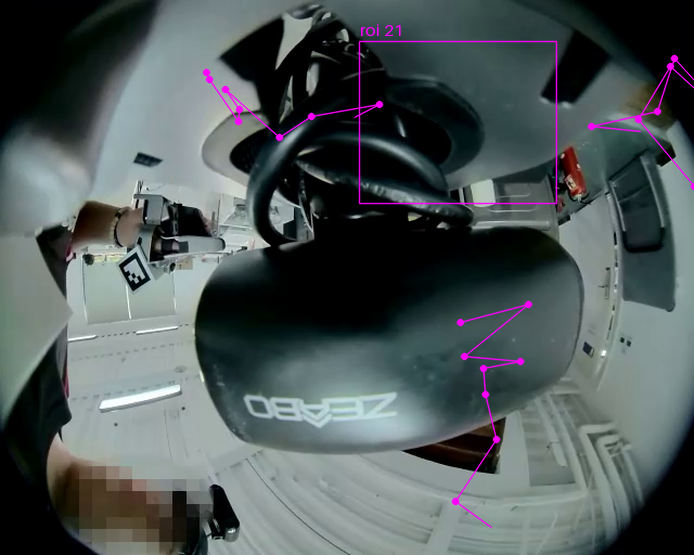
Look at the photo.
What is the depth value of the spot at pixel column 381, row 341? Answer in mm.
68

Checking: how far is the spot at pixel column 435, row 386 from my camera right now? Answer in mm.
65

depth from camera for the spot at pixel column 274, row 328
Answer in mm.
72

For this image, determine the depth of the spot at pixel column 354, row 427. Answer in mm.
67

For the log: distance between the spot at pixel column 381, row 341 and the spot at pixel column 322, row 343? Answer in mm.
26

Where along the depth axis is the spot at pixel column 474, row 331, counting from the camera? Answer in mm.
65

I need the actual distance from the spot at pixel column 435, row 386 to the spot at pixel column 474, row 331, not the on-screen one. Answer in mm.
33

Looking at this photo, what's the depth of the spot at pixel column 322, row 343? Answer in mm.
70

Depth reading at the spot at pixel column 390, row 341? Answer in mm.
68

